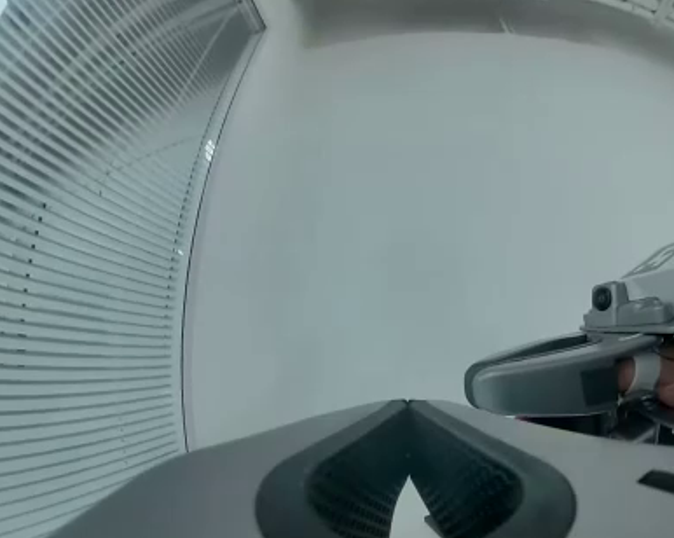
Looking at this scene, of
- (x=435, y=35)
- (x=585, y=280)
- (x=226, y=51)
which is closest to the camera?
(x=585, y=280)

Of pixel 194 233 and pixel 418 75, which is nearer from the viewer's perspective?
pixel 194 233

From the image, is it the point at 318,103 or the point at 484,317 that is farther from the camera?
the point at 318,103

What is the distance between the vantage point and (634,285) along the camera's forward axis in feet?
0.339

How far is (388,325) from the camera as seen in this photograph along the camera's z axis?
0.695 meters

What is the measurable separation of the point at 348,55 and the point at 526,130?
3.063 feet

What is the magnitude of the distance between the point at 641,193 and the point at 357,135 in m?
1.152

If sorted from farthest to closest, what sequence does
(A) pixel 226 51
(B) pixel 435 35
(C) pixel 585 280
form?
(B) pixel 435 35 > (A) pixel 226 51 > (C) pixel 585 280

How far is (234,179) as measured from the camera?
33.14 inches

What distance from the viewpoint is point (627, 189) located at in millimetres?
575

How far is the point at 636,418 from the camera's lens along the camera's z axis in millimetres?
79

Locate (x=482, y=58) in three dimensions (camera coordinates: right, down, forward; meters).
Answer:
(0.609, -1.004, 0.902)

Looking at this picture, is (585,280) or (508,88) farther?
(508,88)

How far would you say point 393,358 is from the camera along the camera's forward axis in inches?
26.11

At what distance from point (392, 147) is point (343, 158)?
179mm

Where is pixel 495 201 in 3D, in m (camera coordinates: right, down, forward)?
(0.493, -0.222, 0.722)

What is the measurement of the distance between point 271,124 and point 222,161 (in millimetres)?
344

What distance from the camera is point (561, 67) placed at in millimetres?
776

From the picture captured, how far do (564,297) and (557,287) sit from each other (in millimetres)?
39

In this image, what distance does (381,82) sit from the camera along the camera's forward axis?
3.283 ft

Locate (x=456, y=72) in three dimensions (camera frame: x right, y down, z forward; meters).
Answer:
(0.469, -0.878, 0.913)

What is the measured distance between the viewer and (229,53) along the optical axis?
0.793 metres

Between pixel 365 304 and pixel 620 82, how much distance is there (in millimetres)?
1681
